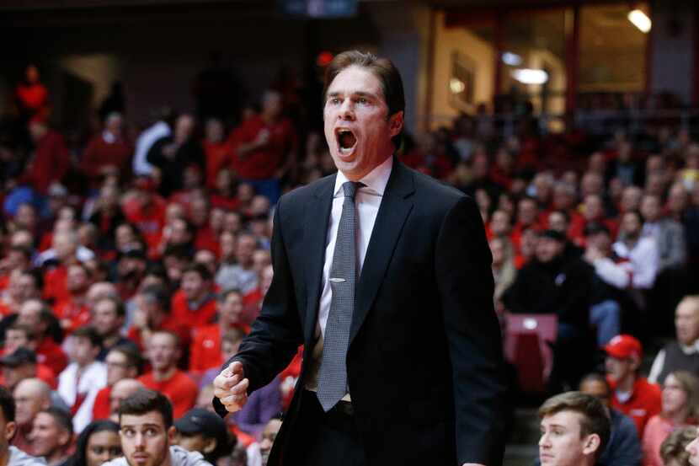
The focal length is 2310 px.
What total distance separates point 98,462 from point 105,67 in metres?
29.7

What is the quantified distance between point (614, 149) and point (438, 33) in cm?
748

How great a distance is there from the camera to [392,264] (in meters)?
5.68

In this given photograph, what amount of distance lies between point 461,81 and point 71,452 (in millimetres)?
23458

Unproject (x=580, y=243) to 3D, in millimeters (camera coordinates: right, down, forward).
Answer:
(2051, 90, 20453)

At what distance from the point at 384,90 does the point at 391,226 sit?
13.9 inches

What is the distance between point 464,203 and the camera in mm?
5730

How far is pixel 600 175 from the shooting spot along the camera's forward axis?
24.8 m

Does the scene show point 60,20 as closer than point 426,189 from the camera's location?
No

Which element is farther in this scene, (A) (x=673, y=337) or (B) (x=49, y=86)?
(B) (x=49, y=86)

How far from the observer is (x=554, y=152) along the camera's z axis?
28.3m

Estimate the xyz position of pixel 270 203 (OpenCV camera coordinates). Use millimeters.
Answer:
(-901, -337, 26391)

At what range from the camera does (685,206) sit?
2086 cm

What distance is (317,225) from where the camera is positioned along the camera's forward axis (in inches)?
235

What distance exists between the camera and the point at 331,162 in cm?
2756

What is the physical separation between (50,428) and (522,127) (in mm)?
18265

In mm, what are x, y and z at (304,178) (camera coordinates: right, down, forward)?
(-527, -640, 26953)

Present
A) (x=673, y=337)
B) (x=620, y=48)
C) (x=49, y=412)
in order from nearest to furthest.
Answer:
(x=49, y=412) → (x=673, y=337) → (x=620, y=48)

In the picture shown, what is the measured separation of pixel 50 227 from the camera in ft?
84.1

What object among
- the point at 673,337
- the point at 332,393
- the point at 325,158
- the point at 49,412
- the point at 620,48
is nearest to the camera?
the point at 332,393

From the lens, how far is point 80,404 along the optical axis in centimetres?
1584

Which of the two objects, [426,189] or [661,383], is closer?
[426,189]

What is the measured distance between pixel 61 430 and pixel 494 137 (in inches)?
750
